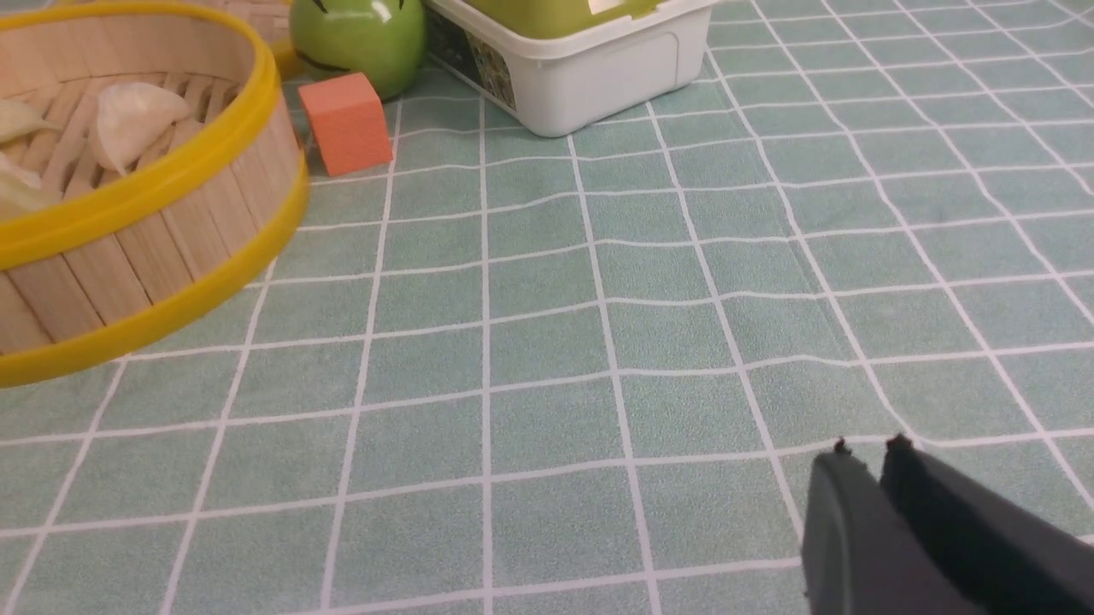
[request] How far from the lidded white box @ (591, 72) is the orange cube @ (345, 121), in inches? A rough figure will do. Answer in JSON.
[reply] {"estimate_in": 5}
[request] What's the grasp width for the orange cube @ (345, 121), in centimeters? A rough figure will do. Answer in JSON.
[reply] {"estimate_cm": 4}
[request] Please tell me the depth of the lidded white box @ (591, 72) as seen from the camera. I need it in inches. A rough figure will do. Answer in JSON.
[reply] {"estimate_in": 15}
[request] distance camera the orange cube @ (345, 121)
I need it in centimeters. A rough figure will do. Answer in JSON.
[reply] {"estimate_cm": 38}
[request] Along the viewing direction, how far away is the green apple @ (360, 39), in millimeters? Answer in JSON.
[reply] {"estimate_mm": 403}
